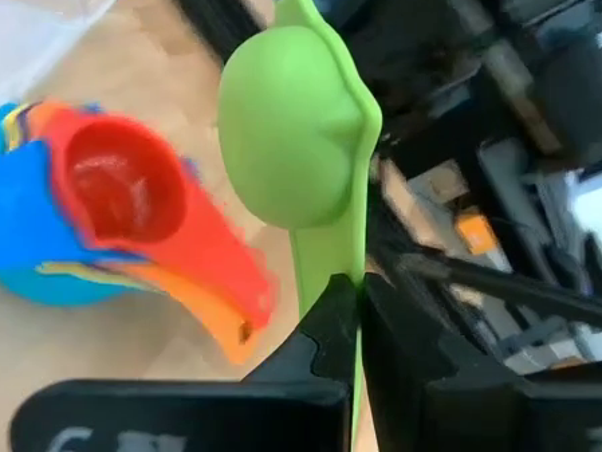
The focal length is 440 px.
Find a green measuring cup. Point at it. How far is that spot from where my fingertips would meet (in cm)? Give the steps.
Where the fingertips would meet: at (354, 291), depth ≈ 11.0 cm
Green measuring cup: at (298, 129), depth ≈ 10.6 cm
Ahead = object depth − fingertip depth = 10.6 − 11.0 = -0.4 cm
Right of the fingertips ≈ -1.4 cm
Down from the fingertips ≈ -4.0 cm
Total distance = √(ahead² + right² + down²) = √((-0.4)² + (-1.4)² + (-4.0)²) = 4.3 cm
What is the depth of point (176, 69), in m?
0.331
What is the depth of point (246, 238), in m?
0.315
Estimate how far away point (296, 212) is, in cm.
11.6
